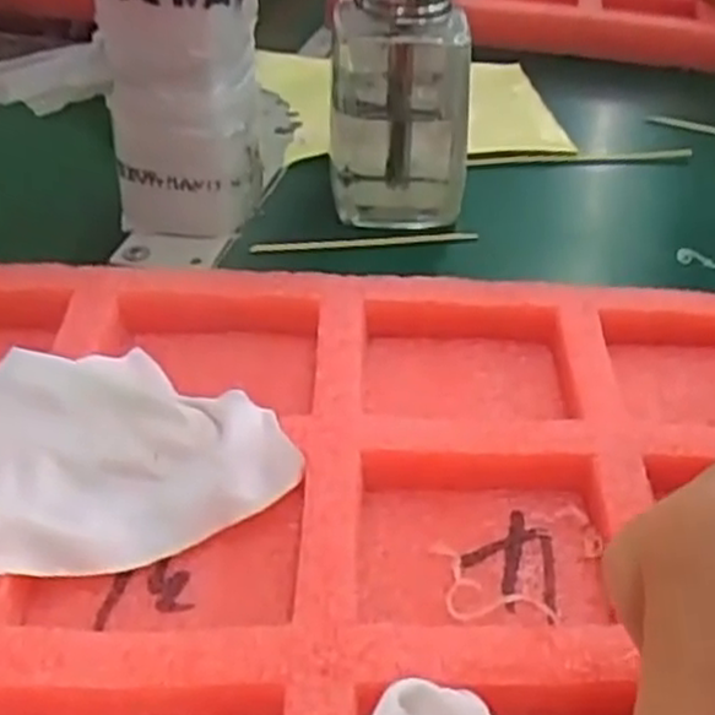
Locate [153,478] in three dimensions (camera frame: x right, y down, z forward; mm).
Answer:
(-54, 32, 254)

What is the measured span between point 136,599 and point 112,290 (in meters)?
0.11

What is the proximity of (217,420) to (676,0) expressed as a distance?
1.638ft

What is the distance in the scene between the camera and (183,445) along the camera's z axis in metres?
0.26

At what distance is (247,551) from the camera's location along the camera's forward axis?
0.806ft

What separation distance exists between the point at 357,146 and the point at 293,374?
163 mm

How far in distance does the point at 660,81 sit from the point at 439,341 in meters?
0.34

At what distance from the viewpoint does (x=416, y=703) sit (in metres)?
0.19

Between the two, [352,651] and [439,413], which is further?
[439,413]

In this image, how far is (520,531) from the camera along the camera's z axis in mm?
251

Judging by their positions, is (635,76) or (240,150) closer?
(240,150)

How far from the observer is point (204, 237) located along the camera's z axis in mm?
389

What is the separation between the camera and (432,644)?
0.21 m

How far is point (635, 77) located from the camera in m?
0.56

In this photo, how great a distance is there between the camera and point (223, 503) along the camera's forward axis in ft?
0.80

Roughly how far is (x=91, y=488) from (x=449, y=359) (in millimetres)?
121

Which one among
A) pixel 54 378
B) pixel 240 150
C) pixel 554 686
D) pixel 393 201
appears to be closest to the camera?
pixel 554 686

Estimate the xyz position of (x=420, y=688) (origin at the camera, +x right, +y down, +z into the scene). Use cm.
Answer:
(1.3, 7.0, 19.6)

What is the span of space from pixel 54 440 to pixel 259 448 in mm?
54

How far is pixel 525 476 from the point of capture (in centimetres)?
26.0

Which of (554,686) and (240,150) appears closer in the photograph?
(554,686)

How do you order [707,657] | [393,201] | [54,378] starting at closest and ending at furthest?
[707,657], [54,378], [393,201]

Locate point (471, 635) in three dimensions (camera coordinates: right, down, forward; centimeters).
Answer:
(2.6, 6.4, 21.1)
